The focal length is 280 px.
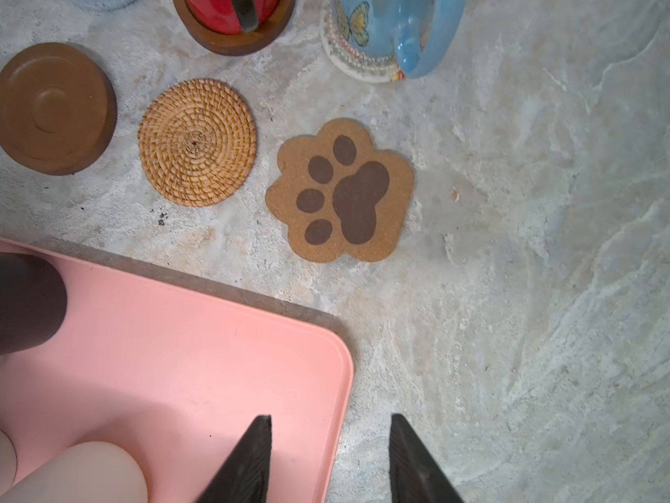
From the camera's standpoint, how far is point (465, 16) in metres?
0.267

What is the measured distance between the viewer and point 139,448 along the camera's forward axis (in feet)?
0.766

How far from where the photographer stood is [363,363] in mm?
241

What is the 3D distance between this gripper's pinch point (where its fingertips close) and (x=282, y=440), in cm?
17.7

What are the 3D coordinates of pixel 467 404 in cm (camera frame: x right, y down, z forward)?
(11.3, 12.3, 23.8)

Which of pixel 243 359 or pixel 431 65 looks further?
pixel 243 359

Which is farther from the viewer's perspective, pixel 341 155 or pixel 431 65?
pixel 341 155

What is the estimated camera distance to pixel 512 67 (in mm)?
263

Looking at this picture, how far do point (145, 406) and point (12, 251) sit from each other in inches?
7.27

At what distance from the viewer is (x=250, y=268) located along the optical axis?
0.249 m

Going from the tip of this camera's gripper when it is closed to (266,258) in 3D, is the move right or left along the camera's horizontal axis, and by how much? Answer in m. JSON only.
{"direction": "left", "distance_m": 0.057}

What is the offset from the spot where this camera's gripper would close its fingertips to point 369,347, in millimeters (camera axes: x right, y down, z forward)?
(34, 22, 152)

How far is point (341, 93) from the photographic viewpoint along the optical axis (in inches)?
10.32

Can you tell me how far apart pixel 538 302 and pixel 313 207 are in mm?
207

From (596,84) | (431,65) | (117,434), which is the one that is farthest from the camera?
(596,84)

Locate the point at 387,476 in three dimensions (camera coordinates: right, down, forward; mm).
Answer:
(46, 181, 233)

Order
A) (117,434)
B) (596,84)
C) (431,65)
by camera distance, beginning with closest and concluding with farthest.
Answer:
(431,65) < (117,434) < (596,84)

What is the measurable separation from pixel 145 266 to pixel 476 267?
295 mm

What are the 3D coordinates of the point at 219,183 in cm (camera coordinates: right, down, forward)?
(-10.3, -5.5, 25.0)

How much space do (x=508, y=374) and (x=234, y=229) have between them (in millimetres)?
266

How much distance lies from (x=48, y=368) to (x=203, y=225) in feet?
0.617

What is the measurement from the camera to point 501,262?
0.249 metres

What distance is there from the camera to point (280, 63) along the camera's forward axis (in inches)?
10.42

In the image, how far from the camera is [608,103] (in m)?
0.260

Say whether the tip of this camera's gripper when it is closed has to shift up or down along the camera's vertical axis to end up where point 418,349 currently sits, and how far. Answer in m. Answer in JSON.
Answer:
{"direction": "down", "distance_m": 0.023}

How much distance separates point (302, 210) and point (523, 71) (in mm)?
223
